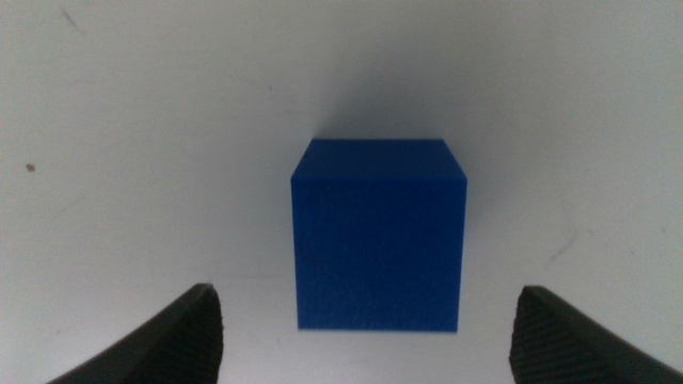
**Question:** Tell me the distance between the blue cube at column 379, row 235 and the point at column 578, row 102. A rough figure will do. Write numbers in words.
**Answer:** nine centimetres

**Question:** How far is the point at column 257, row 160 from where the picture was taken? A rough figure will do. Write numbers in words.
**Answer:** eighteen centimetres

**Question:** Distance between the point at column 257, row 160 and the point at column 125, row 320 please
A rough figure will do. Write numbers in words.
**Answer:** nine centimetres

